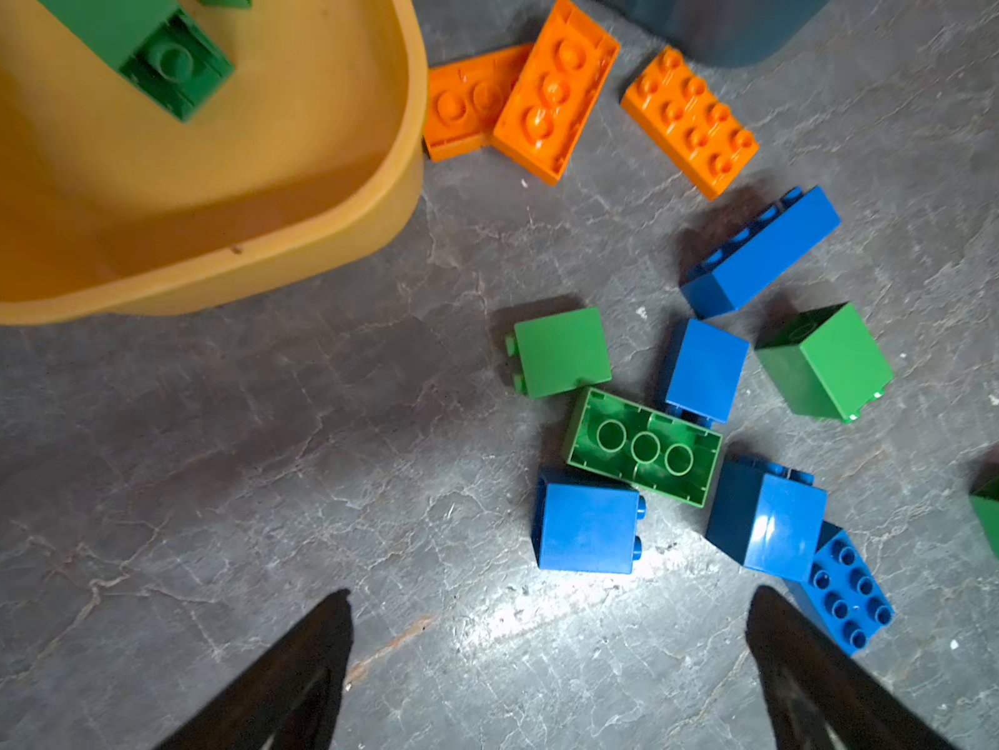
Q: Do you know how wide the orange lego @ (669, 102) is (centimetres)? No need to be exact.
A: It's about 3 cm across.
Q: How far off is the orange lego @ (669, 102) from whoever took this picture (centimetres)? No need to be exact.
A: I'd estimate 20 cm.
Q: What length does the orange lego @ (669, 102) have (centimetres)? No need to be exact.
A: Around 6 cm long.
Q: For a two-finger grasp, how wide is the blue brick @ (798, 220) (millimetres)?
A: roughly 25 mm
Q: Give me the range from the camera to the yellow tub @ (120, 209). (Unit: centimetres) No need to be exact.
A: The yellow tub @ (120, 209) sits about 17 cm away.
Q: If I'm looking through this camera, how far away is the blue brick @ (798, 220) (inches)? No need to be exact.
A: Somewhere near 7 in.
